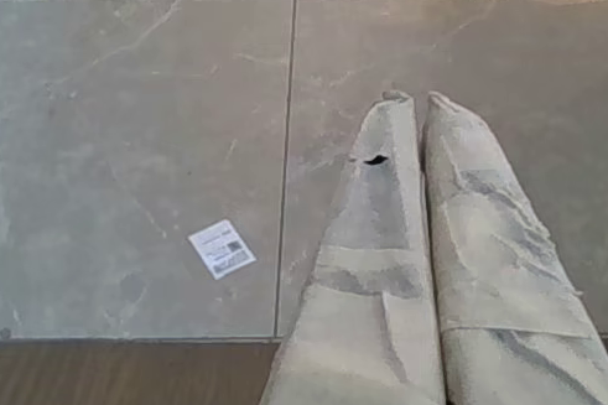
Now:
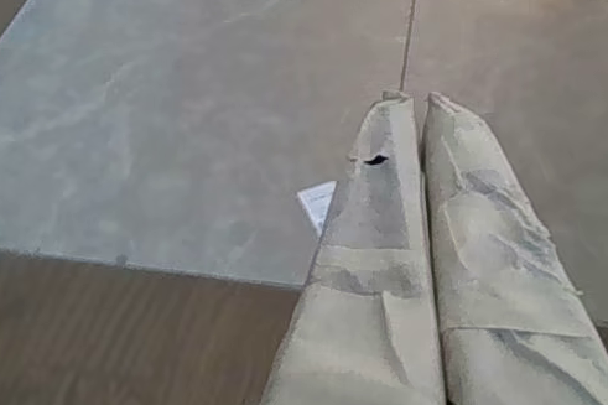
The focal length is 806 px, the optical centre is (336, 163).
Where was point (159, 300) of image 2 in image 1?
[49, 373]
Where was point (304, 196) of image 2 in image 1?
[195, 239]
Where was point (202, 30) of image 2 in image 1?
[74, 71]
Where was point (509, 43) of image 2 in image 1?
[394, 53]
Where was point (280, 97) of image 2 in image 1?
[163, 134]
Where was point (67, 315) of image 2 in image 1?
out of view
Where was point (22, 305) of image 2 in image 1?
out of view
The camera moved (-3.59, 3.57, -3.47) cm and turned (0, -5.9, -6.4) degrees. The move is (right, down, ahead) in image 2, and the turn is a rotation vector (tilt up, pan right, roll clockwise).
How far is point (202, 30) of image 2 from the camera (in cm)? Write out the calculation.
Same point in image 1: (74, 71)
Lens distortion: small
With the camera's turn undone = (74, 71) rotated by (0, 5.9, 6.4) degrees = (174, 50)
Shift in x = 174 - 202 = -28 px
Pixels from centre = 174 - 336 = -162 px
Depth = (focal length × move right - pixels from centre × move ahead) / shift = (806 × (-3.59) - (-162) × (-3.47)) / (-28) = (-2893.54 - 562.14) / (-28) = -3455.68 / (-28) = 123.4 cm
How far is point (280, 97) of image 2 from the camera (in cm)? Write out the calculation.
Same point in image 1: (163, 134)
Lens distortion: small
With the camera's turn undone = (163, 134) rotated by (0, 5.9, 6.4) degrees = (252, 120)
Shift in x = 252 - 280 = -28 px
Pixels from centre = 252 - 336 = -84 px
Depth = (focal length × move right - pixels from centre × move ahead) / shift = (806 × (-3.59) - (-84) × (-3.47)) / (-28) = (-2893.54 - 291.48) / (-28) = -3185.02 / (-28) = 113.8 cm
